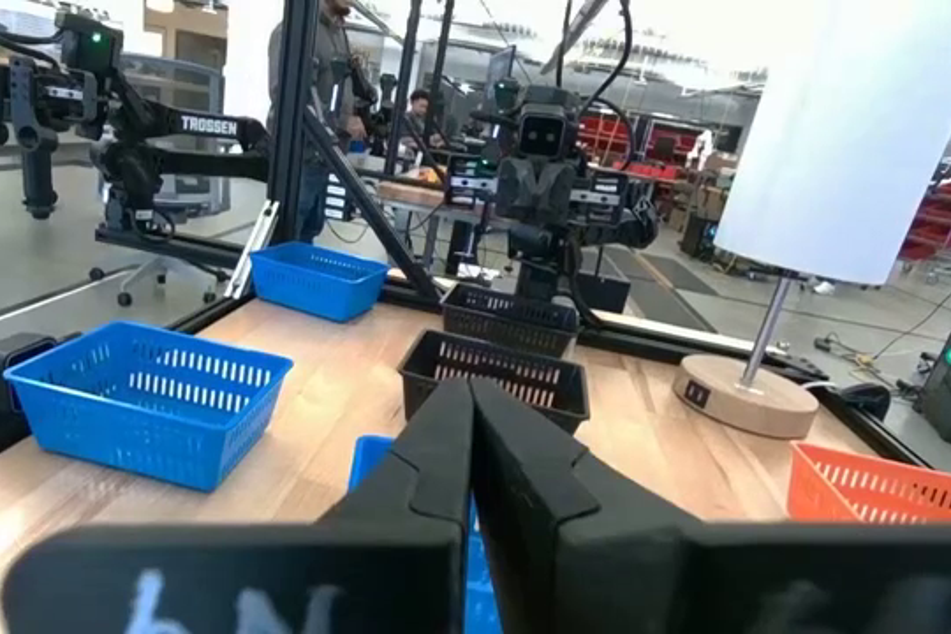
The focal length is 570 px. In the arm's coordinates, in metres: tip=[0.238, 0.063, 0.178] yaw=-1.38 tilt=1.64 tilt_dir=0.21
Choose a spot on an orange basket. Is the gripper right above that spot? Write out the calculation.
Orange basket: pixel (835, 493)
Spot straight below the gripper: below the picture
Offset right in the picture ≈ 0.290 m
Offset up in the picture ≈ 0.229 m
Picture right, in the arm's axes = (cos(yaw), sin(yaw)) = (cos(-1.38), sin(-1.38)) = (0.190, -0.982)
Picture up, in the arm's axes = (-sin(yaw), cos(yaw)) = (0.982, 0.190)
Move = offset right × picture right + offset up × picture up = 0.290 × (0.190, -0.982) + 0.229 × (0.982, 0.190) = (0.280, -0.241) m
Target = tip + move = (0.238, 0.063) + (0.280, -0.241) = (0.518, -0.178) m
Length of the move = √(0.280² + (-0.241)²) = 0.369 m
Lined up (within 0.02 m)? 0.369 ≥ 0.02, so no
